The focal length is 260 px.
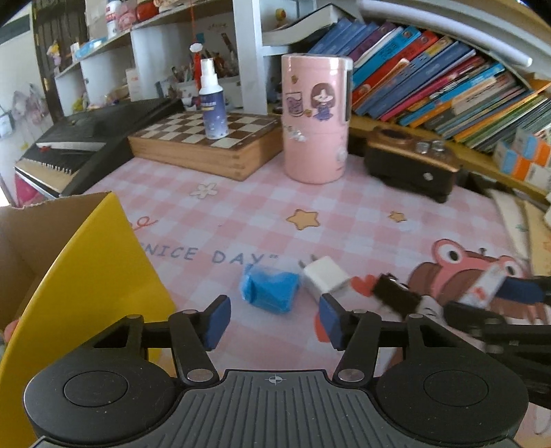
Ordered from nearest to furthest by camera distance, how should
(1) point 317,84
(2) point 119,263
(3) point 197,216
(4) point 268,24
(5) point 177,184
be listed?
1. (2) point 119,263
2. (1) point 317,84
3. (3) point 197,216
4. (5) point 177,184
5. (4) point 268,24

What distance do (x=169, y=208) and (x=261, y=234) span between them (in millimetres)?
128

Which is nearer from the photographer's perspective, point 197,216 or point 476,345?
point 476,345

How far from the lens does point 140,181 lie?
36.6cm

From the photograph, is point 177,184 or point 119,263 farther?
point 177,184

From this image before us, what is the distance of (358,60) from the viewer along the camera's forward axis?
1.173ft

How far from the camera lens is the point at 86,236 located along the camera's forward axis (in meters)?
0.101

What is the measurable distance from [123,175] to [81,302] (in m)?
0.367

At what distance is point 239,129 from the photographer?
367 mm

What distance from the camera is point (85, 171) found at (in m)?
0.389

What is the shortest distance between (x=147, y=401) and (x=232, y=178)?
316 millimetres

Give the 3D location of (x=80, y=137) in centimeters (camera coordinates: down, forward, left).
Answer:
(-25.0, 53.5, 54.2)

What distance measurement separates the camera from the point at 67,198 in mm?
126

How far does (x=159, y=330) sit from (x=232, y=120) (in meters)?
0.388

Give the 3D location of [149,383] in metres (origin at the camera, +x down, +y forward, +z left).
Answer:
(0.040, 0.051, 0.033)

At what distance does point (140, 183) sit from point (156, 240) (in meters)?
0.154

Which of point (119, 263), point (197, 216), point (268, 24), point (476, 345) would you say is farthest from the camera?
point (268, 24)

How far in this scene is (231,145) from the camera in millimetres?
322

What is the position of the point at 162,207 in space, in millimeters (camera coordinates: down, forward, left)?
(-22, 307, 144)

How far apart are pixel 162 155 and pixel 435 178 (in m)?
0.413

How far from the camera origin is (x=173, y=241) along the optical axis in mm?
259

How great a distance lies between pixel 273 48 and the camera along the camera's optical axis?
38.3 centimetres

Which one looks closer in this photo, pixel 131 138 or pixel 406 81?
pixel 406 81
